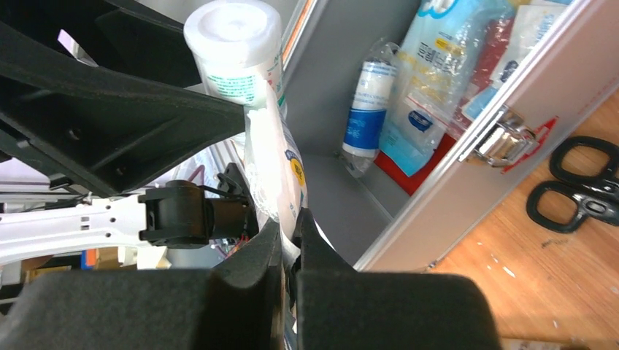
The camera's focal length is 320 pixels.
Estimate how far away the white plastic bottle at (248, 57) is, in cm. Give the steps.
Actual size ≈ 3.9 cm
Opposite edges: (196, 61), (280, 56)
Size in the image = √((280 − 196)² + (61 − 56)²) = 84 px
Depth = focal length × actual size ÷ size in the image = 320 × 3.9 ÷ 84 = 14.9 cm
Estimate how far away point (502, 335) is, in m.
0.224
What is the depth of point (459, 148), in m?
0.141
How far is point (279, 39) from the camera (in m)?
0.150
